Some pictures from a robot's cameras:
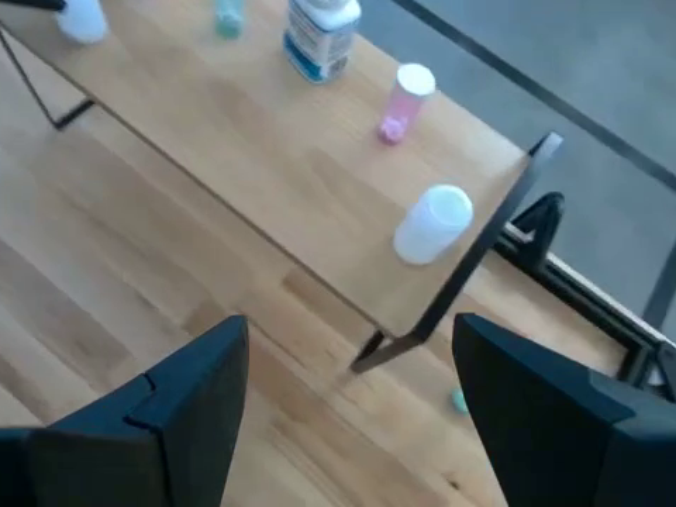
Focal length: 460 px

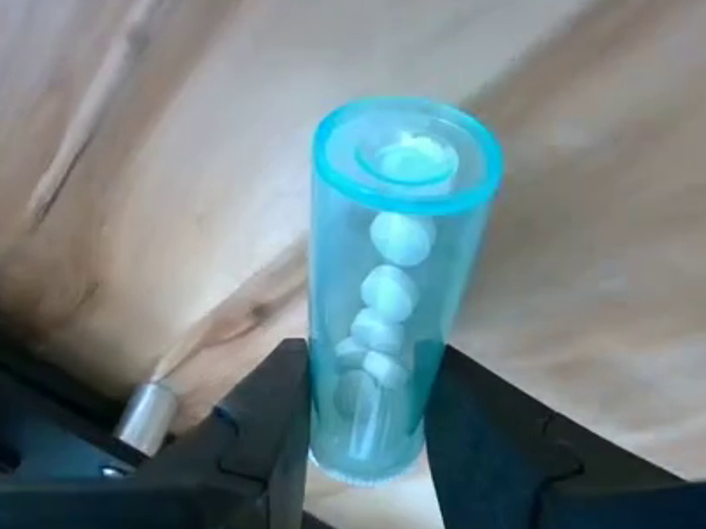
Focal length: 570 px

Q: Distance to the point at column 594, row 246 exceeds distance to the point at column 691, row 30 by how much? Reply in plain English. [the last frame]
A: Along the optical axis, the point at column 594, row 246 is offset behind the point at column 691, row 30 by 26 millimetres.
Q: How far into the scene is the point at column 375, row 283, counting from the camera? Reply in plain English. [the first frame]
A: The depth of the point at column 375, row 283 is 313 millimetres.
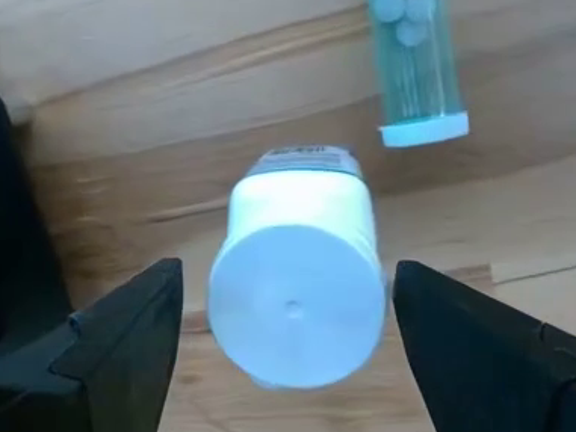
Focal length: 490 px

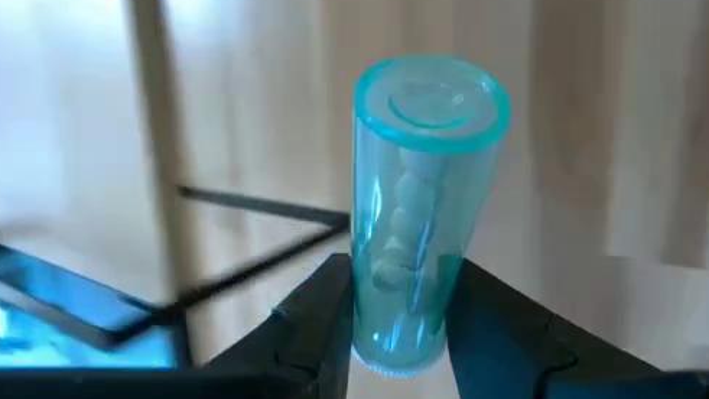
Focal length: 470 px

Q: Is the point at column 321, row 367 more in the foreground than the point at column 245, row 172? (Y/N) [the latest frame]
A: Y
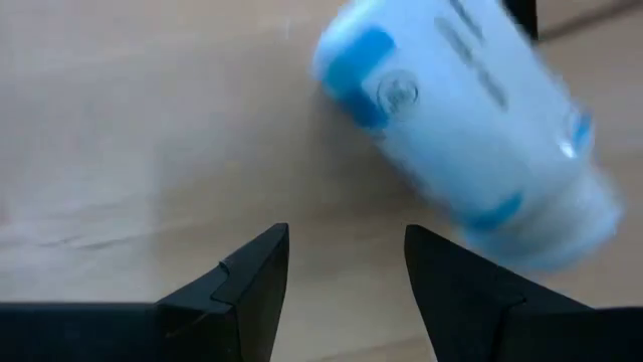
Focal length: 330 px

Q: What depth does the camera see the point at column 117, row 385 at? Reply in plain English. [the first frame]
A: The photo places the point at column 117, row 385 at a depth of 392 millimetres.
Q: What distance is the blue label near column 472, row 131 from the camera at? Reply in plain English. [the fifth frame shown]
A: The blue label near column 472, row 131 appears at a camera distance of 69 millimetres.
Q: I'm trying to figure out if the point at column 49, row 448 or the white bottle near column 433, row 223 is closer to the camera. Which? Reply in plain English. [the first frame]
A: Checking the point at column 49, row 448 against the white bottle near column 433, row 223, the one with less depth is the point at column 49, row 448.
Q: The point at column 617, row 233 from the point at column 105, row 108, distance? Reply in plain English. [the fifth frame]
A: The segment joining the point at column 617, row 233 and the point at column 105, row 108 has a length of 202 millimetres.
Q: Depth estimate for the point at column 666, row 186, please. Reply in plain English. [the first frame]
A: The point at column 666, row 186 sits 1773 millimetres from the camera.
